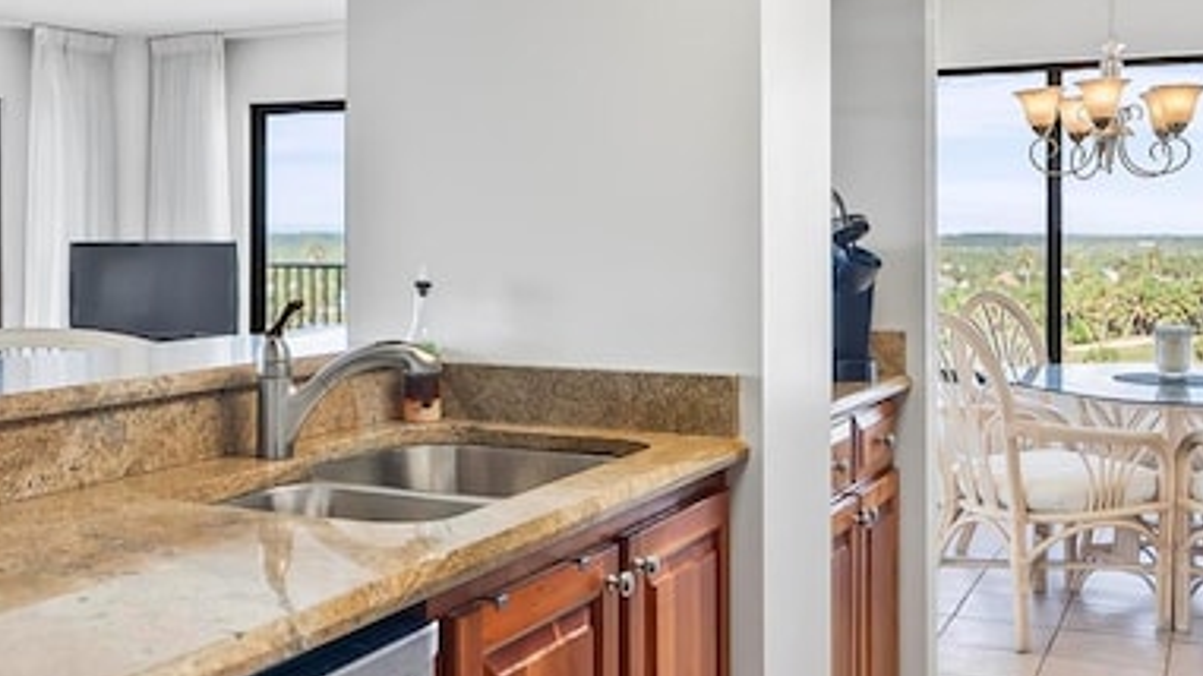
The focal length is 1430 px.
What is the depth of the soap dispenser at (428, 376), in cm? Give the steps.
Endpoints: (421, 275), (420, 422)
True size ≈ 27.6 cm
Apparent size = √((421 - 420)² + (422 - 275)²) = 147 px
Depth = focal length × true size / apparent size = 1430 × 27.6 / 147 = 268.5 cm
